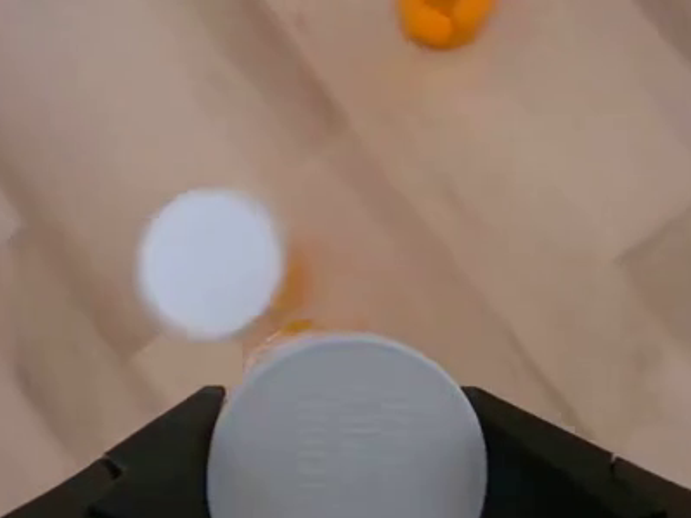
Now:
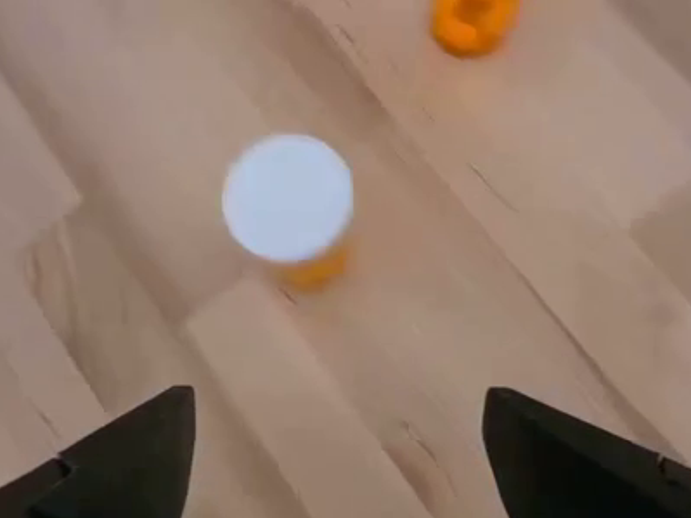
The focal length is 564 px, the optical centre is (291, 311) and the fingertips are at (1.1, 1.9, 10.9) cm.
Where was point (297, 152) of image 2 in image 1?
[220, 211]
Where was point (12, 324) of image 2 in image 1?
out of view
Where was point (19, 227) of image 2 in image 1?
out of view
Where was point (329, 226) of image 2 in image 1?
[258, 298]
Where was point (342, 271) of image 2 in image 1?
[300, 303]
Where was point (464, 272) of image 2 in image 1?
[431, 306]
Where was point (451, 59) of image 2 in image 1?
[420, 52]
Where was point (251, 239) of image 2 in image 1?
[174, 314]
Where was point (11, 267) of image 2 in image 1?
out of view
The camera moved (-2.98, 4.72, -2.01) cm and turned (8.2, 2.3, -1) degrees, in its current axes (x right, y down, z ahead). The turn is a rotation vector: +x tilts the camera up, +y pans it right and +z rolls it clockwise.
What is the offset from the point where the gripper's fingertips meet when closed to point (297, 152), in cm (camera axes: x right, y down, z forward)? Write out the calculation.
Same point in image 1: (220, 211)
Lens distortion: small
Without the rotation = (220, 211) rotated by (-8.2, -2.3, 1) degrees = (199, 291)
Shift in y = 291 − 152 = 139 px
Pixels from centre = 291 − 311 = -20 px
Depth = (focal length × move down − pixels from centre × move ahead) ÷ shift = (564 × 4.72 − (-20) × (-2.01)) ÷ 139 = (2662.08 − 40.2) ÷ 139 = 2621.88 ÷ 139 = 18.9 cm
Right of the camera = (x − centre x) × depth ÷ focal length = (297 − 291) × 18.9 ÷ 564 = 0.2 cm
Down from the camera = (y − centre y) × depth ÷ focal length = (152 − 311) × 18.9 ÷ 564 = -5.3 cm
Offset = (right, down, depth) − fingertips = (0.2, -5.3, 18.9) − (1.1, 1.9, 10.9) = (-0.9, -7.2, 8.0) cm
Between the fingers? no
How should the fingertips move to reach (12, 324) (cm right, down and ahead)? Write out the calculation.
Same point in image 1: out of view, so can't triangulate
Estimated depth ≈ 26.1 cm
Right of the camera = (x − centre x) × depth ÷ focal length = (12 − 291) × 26.1 ÷ 564 = -12.9 cm
Down from the camera = (y − centre y) × depth ÷ focal length = (324 − 311) × 26.1 ÷ 564 = 0.6 cm
Offset = (right, down, depth) − fingertips = (-12.9, 0.6, 26.1) − (1.1, 1.9, 10.9) = (-14.0, -1.3, 15.2) cm
Between the fingers? no
